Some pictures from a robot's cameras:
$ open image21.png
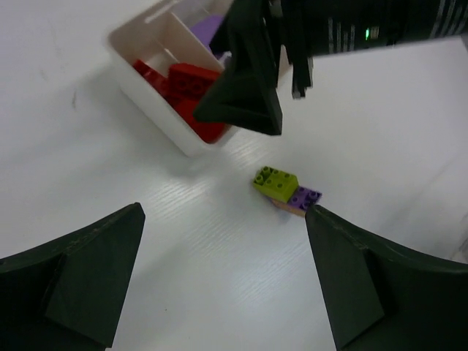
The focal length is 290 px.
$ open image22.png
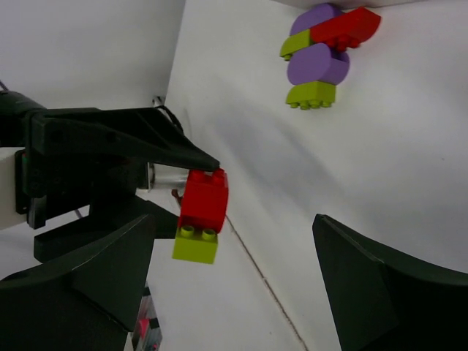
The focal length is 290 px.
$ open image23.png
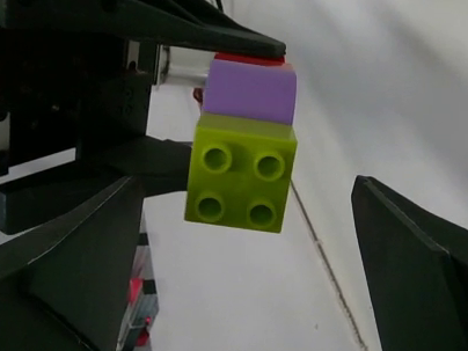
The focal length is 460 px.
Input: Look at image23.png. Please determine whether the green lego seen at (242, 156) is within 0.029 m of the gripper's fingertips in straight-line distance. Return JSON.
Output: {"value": true}
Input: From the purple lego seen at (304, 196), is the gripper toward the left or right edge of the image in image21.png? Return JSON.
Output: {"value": "left"}
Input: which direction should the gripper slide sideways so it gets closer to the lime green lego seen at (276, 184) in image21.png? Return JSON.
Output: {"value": "right"}
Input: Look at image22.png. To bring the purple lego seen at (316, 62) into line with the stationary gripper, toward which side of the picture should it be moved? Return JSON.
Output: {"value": "left"}
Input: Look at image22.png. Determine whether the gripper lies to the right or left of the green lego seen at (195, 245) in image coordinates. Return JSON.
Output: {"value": "right"}
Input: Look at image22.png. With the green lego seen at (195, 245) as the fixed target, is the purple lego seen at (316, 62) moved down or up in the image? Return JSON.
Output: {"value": "down"}
